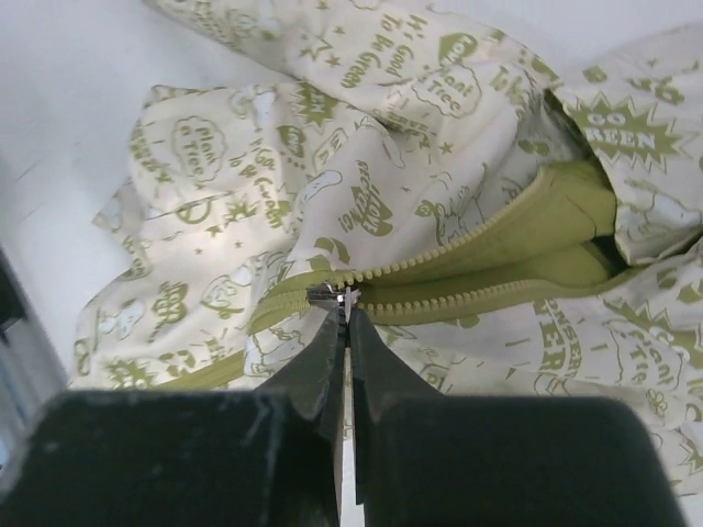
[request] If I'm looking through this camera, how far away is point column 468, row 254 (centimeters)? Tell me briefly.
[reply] Roughly 22.0 centimeters from the viewpoint.
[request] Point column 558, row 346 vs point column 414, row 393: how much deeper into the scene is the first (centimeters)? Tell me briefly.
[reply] About 14.8 centimeters.
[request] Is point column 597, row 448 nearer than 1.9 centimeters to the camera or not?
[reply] Nope
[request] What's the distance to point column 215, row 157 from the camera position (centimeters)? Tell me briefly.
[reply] Roughly 30.8 centimeters from the viewpoint.
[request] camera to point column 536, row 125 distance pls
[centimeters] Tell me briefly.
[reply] The depth is 29.2 centimeters.
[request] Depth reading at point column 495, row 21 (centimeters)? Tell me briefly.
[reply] Somewhere near 35.0 centimeters.
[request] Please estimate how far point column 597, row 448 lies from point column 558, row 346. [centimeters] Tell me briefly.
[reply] Estimated: 21.6 centimeters.
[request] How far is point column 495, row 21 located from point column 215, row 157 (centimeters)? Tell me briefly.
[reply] Estimated: 25.3 centimeters.
